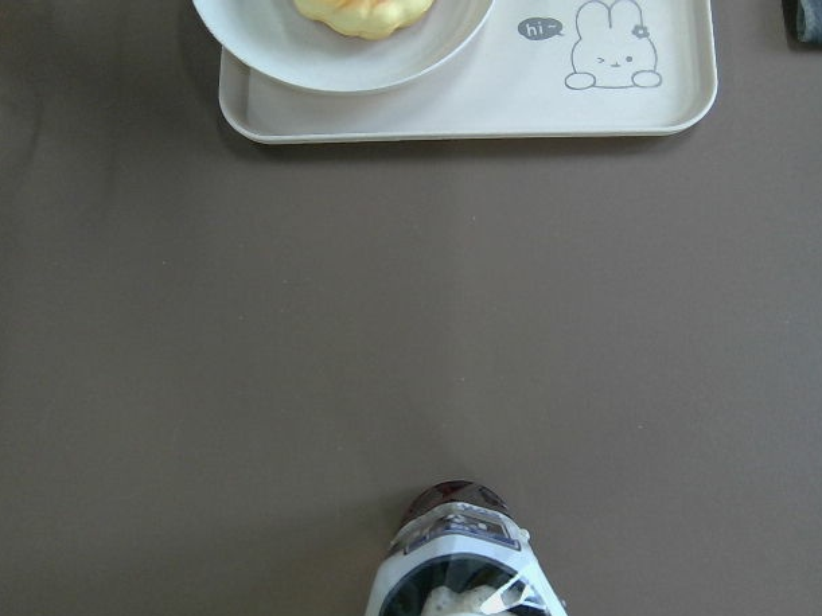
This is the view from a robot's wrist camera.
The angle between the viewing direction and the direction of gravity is 12°.
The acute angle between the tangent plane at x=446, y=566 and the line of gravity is 51°.
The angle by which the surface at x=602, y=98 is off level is 1°.
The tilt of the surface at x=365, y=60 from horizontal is 3°.
